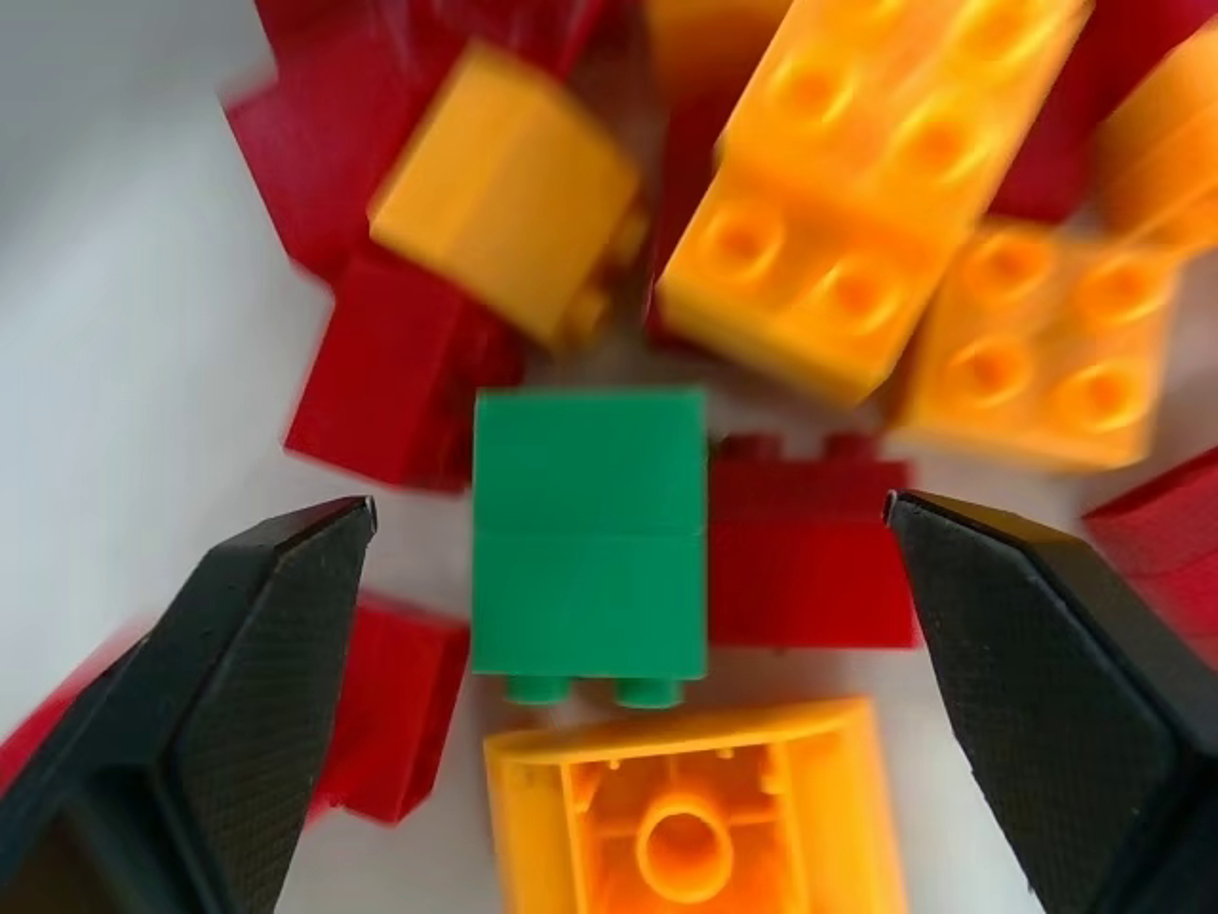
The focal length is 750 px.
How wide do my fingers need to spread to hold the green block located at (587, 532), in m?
Something like 0.031 metres.
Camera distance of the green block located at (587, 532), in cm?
Roughly 9.8 centimetres.
